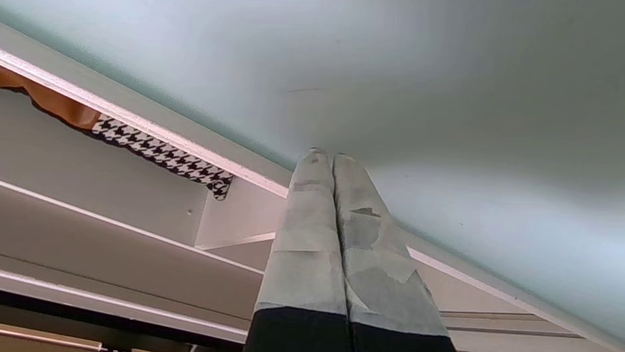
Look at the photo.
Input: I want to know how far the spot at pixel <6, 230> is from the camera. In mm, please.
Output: 552mm.
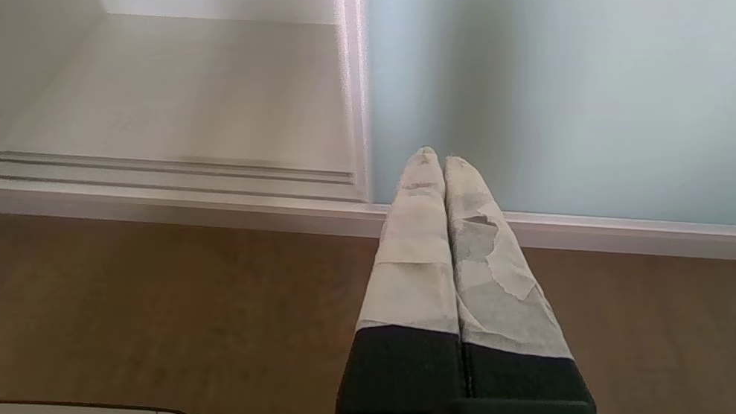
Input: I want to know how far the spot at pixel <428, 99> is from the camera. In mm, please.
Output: 654mm.
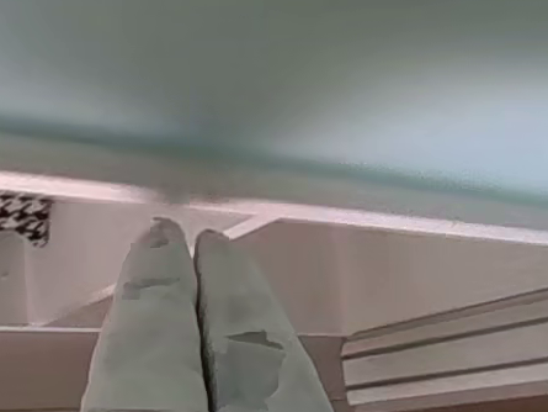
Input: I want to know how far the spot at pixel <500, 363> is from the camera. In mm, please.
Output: 914mm.
